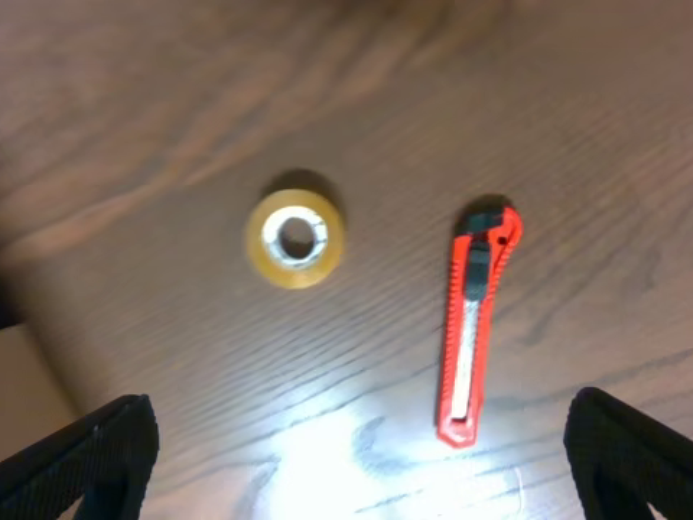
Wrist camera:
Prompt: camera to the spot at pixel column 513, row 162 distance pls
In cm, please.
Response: It's 27.1 cm away.

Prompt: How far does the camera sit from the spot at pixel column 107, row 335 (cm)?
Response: It's roughly 30.1 cm from the lens.

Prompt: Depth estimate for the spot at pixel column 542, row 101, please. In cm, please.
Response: I'd say 26.6 cm.

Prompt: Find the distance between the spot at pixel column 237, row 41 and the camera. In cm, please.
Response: 27.3 cm.

